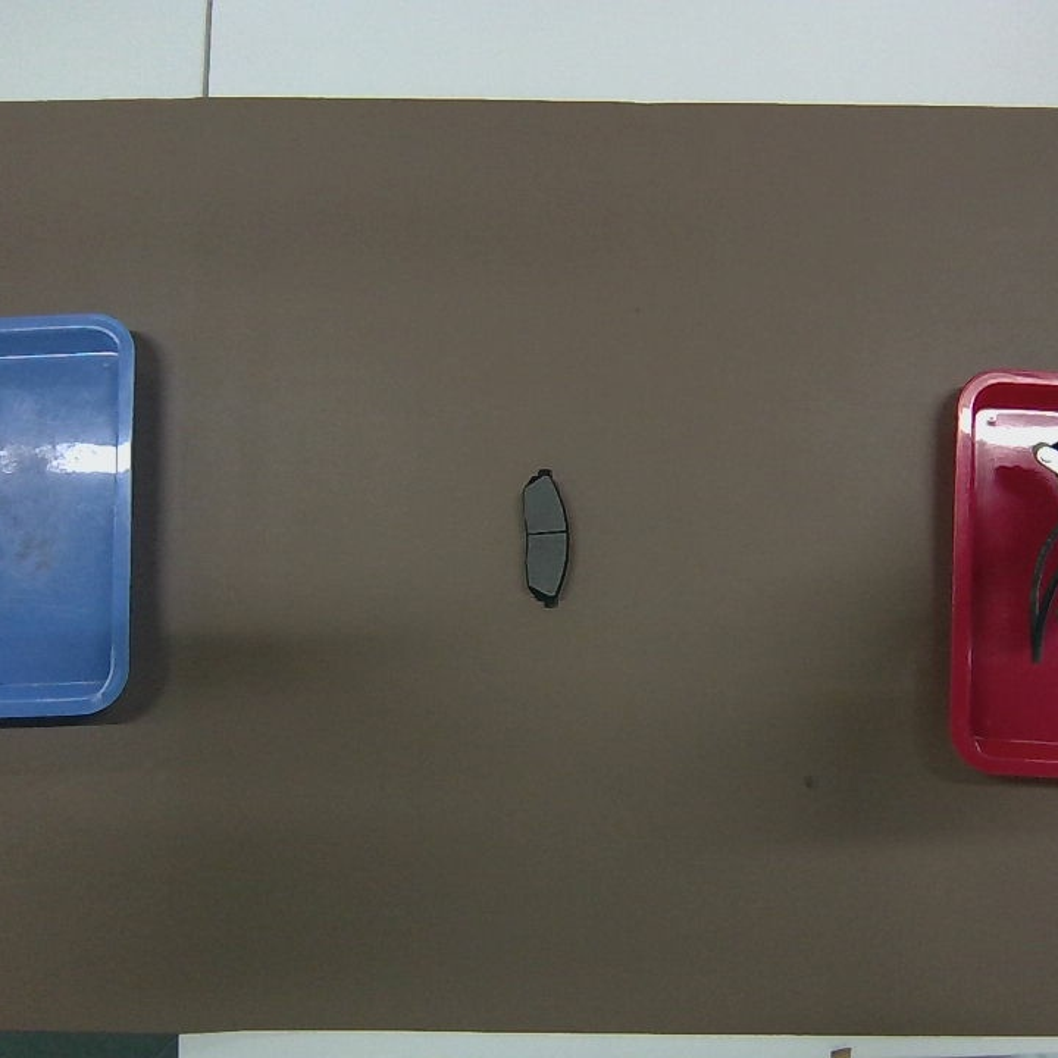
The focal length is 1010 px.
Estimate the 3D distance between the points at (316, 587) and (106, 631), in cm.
17.5
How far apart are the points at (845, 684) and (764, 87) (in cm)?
53.4
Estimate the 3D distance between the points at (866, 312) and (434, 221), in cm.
38.7
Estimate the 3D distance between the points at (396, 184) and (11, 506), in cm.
42.8
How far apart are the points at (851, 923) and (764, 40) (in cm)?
77.1
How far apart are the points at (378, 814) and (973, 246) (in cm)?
70.6
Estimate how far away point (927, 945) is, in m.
0.818
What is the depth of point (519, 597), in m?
0.851
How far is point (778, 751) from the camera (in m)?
0.838
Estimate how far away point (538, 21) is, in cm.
91.5
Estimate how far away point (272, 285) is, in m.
0.883
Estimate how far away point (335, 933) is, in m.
0.818
